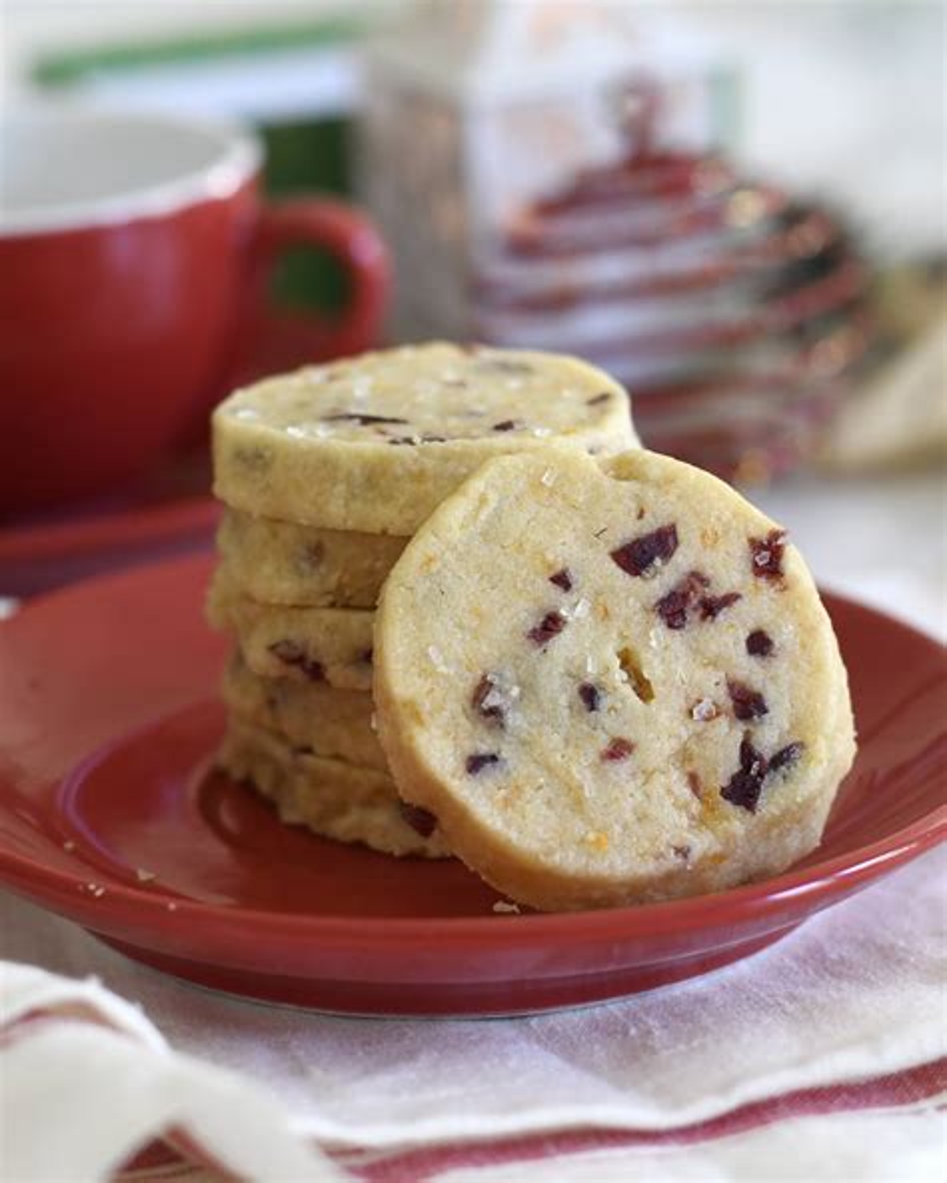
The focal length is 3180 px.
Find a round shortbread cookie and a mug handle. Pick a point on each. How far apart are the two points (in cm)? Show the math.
Round shortbread cookie: pixel (610, 682), depth ≈ 37.1 cm
Mug handle: pixel (314, 326), depth ≈ 59.5 cm
Gap in the image plane ≈ 7.6 cm
Depth gap = 59.5 - 37.1 = 22.4 cm
Distance = sqrt(gap in the image plane^2 + depth gap^2) = sqrt(7.6^2 + 22.4^2) = 23.7 cm
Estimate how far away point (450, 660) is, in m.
0.367
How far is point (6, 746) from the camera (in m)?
0.421
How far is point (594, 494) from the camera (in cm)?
37.5
